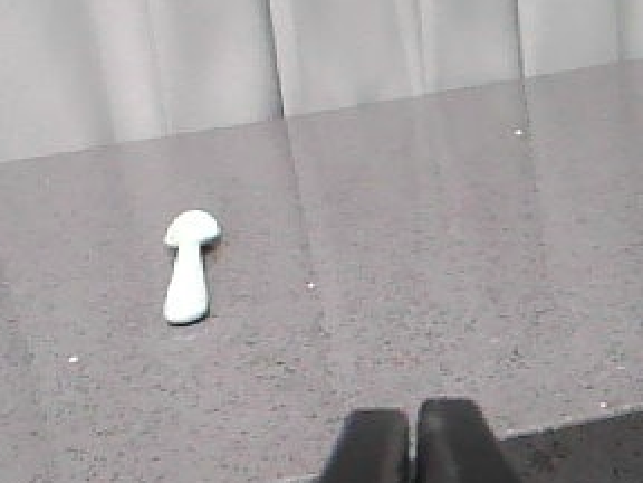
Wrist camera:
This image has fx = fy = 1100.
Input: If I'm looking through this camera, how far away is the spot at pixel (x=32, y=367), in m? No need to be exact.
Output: 0.55 metres.
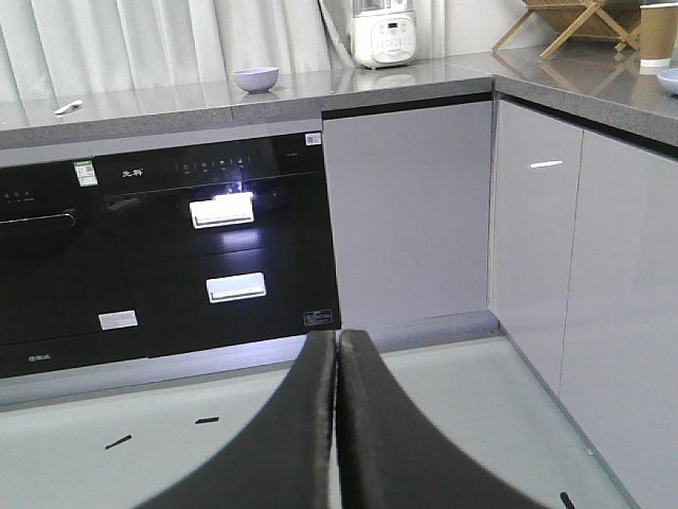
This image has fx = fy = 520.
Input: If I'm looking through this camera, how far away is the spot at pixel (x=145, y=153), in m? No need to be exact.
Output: 1.36 metres.
